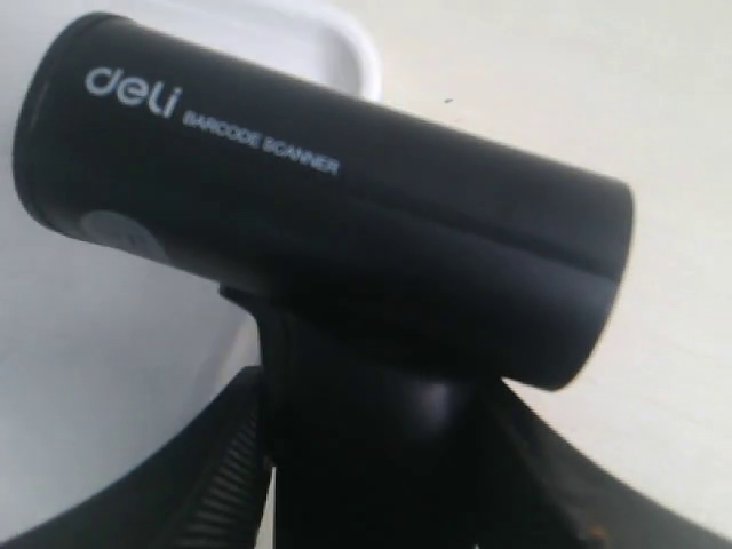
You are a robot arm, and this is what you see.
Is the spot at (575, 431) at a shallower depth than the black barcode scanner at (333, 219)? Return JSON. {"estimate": false}
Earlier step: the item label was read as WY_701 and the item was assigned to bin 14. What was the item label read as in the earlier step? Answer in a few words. WY_701
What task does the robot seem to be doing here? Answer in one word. Scanning
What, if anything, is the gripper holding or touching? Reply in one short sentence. The gripper is holding a black Deli barcode scanner.
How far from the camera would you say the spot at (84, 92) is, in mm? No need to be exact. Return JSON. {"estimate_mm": 89}
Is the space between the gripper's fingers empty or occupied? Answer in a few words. Occupied
